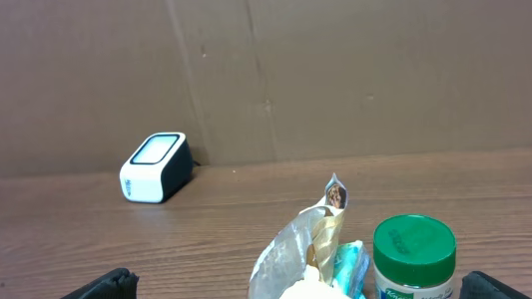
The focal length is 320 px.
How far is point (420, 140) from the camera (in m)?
0.60
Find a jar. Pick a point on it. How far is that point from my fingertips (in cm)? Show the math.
Where the fingertips would meet: at (305, 286), depth ≈ 9.5 cm
Jar: at (414, 239), depth ≈ 26.3 cm
Ahead = object depth - fingertip depth = 26.3 - 9.5 = 16.8 cm
Right of the fingertips ≈ 8.8 cm
Down from the fingertips ≈ 2.4 cm
Straight-line distance = √(ahead² + right² + down²) = √(16.8² + 8.8² + 2.4²) = 19.1 cm
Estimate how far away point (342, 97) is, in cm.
59.0
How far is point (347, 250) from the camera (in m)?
0.29
